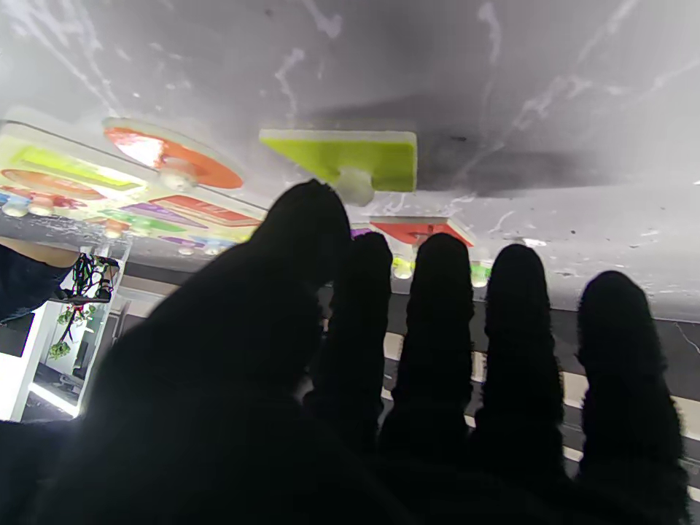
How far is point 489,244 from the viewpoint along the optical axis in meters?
0.197

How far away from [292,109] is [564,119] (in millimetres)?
65

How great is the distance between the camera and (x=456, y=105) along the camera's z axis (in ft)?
0.285

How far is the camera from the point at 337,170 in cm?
13.3

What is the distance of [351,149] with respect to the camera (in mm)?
116

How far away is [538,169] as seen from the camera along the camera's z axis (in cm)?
10.9

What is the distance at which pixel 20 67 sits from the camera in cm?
11.1

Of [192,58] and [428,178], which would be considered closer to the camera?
[192,58]

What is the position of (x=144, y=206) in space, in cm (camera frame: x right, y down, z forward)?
(-11.8, -3.2, 24.1)

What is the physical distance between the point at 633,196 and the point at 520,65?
72 millimetres

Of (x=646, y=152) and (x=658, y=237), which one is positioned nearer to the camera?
(x=646, y=152)

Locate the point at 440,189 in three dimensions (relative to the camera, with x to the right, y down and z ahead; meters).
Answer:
(0.032, -0.026, 0.138)

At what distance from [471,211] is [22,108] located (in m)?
0.157

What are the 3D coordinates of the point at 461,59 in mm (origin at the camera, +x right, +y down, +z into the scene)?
(21, -38, 72)

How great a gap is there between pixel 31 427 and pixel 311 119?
0.410m

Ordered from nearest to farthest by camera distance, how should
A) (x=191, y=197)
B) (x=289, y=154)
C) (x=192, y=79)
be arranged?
(x=192, y=79) < (x=289, y=154) < (x=191, y=197)

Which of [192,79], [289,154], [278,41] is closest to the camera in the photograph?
[278,41]

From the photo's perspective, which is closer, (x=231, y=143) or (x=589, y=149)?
(x=589, y=149)

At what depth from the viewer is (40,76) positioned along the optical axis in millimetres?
114

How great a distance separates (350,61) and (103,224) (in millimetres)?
344

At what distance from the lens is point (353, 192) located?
5.27 inches

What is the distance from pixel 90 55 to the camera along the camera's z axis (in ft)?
0.321
